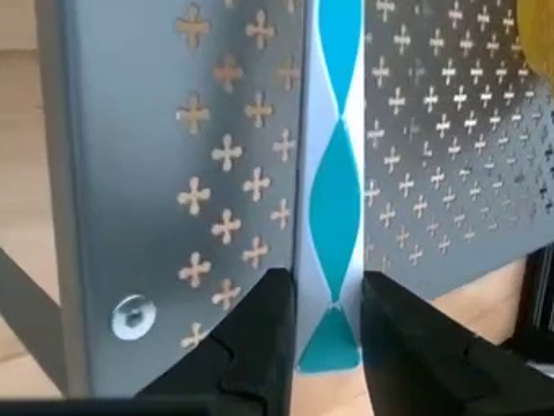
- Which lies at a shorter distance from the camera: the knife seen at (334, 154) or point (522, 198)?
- The knife seen at (334, 154) is closer.
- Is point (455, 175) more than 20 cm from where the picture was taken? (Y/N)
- N
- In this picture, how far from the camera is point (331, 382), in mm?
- 419 mm, roughly.
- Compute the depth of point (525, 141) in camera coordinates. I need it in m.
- Somewhere near 0.196 m.
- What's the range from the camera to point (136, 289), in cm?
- Approximately 10.2 cm.
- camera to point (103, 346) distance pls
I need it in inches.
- Roughly 4.0 in.
